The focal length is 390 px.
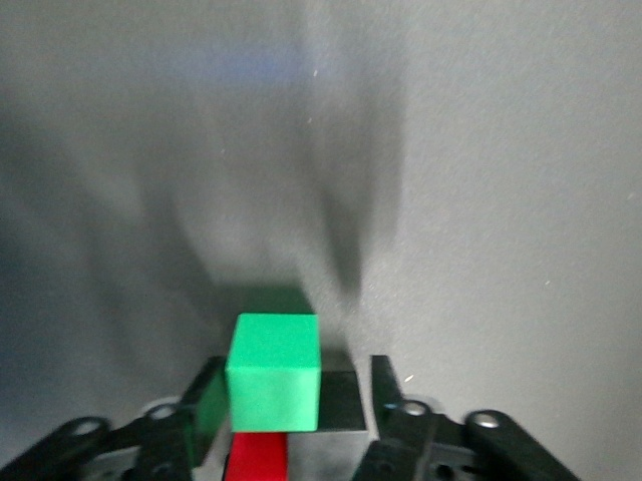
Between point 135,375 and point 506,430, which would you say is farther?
point 135,375

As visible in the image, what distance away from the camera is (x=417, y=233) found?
0.527ft

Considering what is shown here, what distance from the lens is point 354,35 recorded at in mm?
128

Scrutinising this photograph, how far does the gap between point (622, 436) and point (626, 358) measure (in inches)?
2.38

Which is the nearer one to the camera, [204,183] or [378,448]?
[378,448]

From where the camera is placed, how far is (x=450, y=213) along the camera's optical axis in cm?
15.7

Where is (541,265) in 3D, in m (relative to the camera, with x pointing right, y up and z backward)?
(0.095, -0.009, -0.170)

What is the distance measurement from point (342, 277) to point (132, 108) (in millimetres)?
102

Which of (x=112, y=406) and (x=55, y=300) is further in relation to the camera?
(x=112, y=406)

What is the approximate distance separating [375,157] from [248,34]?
6.0 cm

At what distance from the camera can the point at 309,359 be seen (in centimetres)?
13.6

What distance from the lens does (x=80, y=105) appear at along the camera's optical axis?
0.13 meters

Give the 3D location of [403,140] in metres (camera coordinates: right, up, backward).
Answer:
(0.029, 0.039, -0.144)

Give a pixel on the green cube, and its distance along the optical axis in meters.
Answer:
(274, 371), 0.130 meters

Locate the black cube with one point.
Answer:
[335,401]

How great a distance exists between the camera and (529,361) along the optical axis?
19.4 cm

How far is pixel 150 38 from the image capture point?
126 millimetres

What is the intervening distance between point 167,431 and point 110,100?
0.11 metres

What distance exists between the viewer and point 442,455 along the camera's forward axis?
10.3cm

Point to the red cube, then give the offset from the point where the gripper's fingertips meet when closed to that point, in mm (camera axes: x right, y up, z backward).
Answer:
[259,458], offset (-14, -17, 21)
